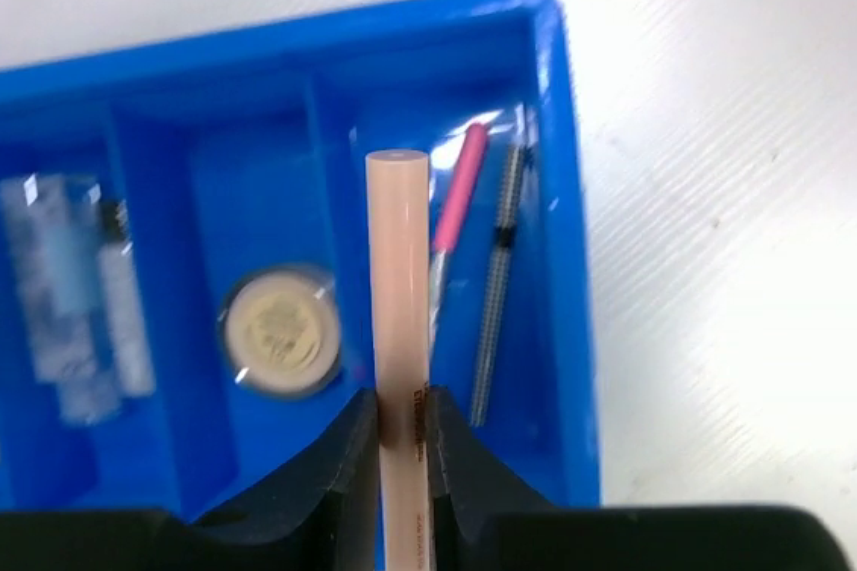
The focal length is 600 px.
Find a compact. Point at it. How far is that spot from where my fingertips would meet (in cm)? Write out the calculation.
Where the fingertips would meet: pixel (405, 399), depth ≈ 14.9 cm
Compact: pixel (284, 331), depth ≈ 26.5 cm
Forward = object depth - fingertip depth = 26.5 - 14.9 = 11.6 cm
Right of the fingertips ≈ -5.7 cm
Down from the fingertips ≈ -1.5 cm
Straight-line distance = sqrt(forward^2 + right^2 + down^2) = sqrt(11.6^2 + (-5.7)^2 + (-1.5)^2) = 13.0 cm
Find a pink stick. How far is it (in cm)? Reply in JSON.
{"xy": [457, 187], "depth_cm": 26.7}
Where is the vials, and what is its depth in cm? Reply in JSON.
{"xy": [67, 295], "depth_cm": 26.5}
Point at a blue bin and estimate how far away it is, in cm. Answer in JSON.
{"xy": [575, 257], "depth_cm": 19.6}
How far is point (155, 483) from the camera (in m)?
0.316
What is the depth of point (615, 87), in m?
0.262
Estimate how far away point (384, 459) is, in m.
0.154
